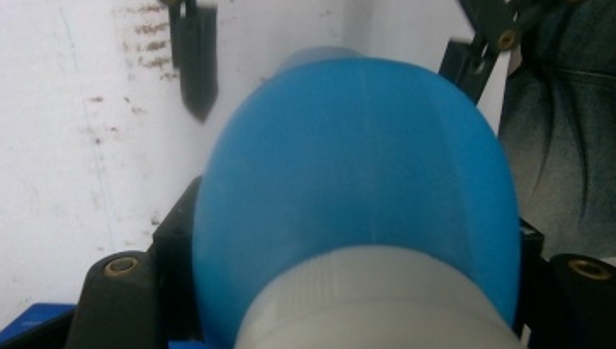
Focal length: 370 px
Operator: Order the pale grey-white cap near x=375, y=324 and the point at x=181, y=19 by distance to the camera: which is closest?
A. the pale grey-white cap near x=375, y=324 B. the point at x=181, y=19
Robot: A. the pale grey-white cap near x=375, y=324
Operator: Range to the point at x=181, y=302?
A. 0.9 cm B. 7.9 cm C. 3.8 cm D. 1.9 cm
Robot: B. 7.9 cm
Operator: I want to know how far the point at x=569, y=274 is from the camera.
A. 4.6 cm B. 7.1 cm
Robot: B. 7.1 cm
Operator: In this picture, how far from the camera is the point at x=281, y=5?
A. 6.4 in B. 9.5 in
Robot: B. 9.5 in
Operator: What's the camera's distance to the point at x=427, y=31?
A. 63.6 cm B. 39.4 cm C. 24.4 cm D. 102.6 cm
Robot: C. 24.4 cm
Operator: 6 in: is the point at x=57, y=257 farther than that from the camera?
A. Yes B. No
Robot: A. Yes
